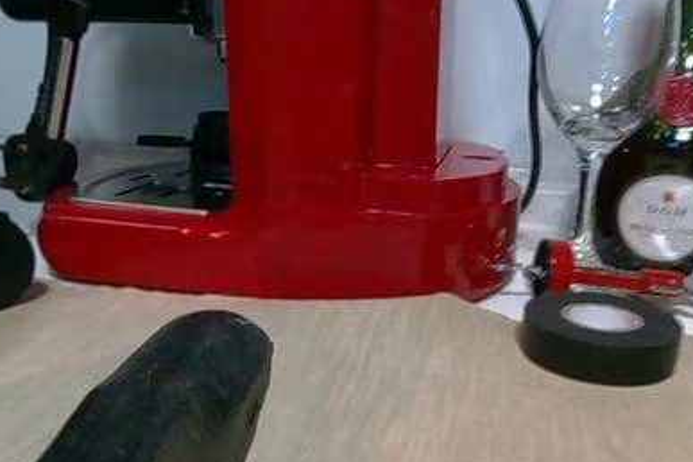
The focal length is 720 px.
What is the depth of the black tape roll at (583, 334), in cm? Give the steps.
True span ≈ 6.6 cm
Edge pixels: (520, 325), (679, 350)
Span in the image = √((679 − 520)² + (350 − 325)²) = 161 px
Distance from the camera = focal length × true span ÷ span in the image = 720 × 6.6 ÷ 161 = 29.5 cm
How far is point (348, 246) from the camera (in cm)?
35.1
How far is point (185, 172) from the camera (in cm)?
48.2
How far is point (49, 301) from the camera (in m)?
0.342
